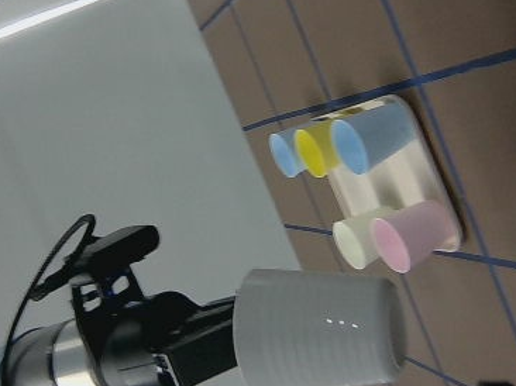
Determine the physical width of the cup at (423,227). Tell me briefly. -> About 6.8 centimeters across.
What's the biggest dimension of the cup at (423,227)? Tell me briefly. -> Approximately 10.7 centimeters.
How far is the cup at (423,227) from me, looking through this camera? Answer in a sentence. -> That's 81.5 centimeters.
